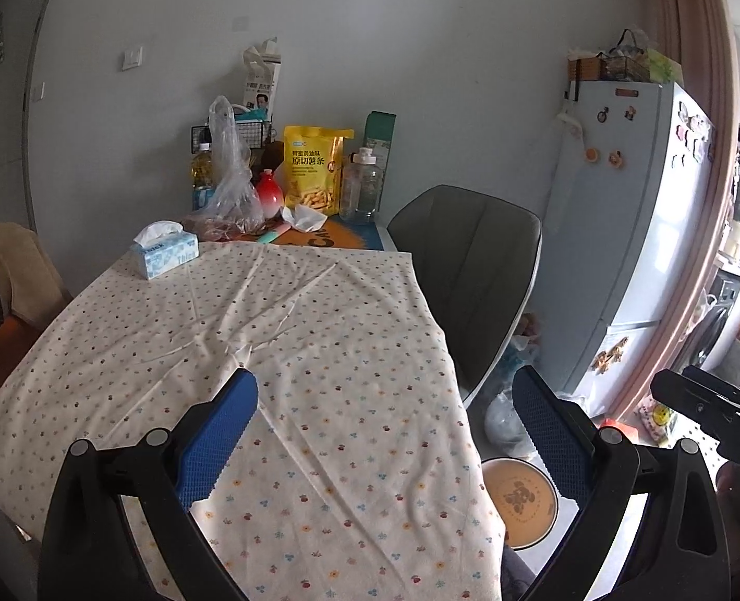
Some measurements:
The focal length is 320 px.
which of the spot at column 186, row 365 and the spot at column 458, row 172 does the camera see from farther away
Looks like the spot at column 458, row 172.
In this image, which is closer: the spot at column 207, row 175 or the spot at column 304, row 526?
The spot at column 304, row 526 sits closer.
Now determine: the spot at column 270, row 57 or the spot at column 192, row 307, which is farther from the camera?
The spot at column 270, row 57 is the farther one.
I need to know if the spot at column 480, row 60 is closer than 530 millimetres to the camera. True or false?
False
